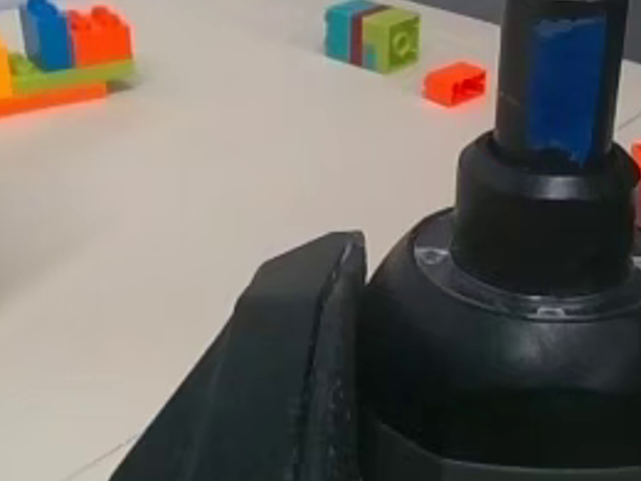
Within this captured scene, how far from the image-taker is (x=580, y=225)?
0.266 feet

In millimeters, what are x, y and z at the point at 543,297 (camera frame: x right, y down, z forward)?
(19, 5, 84)

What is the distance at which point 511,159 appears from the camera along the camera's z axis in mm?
83

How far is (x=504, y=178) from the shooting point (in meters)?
0.08

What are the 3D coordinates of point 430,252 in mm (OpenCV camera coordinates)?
(10, 1, 91)

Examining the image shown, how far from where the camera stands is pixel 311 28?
63.7cm

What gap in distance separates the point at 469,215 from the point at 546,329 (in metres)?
0.01

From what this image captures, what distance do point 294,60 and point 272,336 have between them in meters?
0.52

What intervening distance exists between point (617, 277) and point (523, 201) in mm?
12

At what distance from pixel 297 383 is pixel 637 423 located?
0.099ft

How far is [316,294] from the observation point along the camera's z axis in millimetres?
80

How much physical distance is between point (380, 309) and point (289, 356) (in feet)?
0.06

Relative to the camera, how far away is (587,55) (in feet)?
0.25

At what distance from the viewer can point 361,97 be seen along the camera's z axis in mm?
533

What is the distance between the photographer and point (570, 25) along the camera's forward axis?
77 mm

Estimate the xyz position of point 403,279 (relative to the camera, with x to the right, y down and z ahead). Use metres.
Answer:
(0.008, 0.004, 0.089)

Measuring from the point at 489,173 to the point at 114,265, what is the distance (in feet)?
1.02

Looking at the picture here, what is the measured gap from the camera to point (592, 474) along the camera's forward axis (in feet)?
0.27
